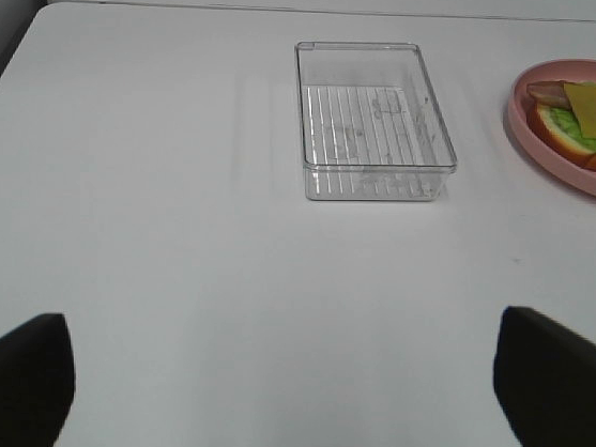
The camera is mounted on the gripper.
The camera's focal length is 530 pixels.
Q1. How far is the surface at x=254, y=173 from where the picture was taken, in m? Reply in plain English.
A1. In camera coordinates, the surface at x=254, y=173 has a depth of 0.493 m.

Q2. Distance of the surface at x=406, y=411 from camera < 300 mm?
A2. no

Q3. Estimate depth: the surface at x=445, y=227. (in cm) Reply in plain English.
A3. The surface at x=445, y=227 sits 46.6 cm from the camera.

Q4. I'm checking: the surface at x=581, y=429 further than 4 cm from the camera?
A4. yes

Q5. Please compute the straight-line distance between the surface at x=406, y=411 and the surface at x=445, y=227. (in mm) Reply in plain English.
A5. The surface at x=406, y=411 and the surface at x=445, y=227 are 171 mm apart.

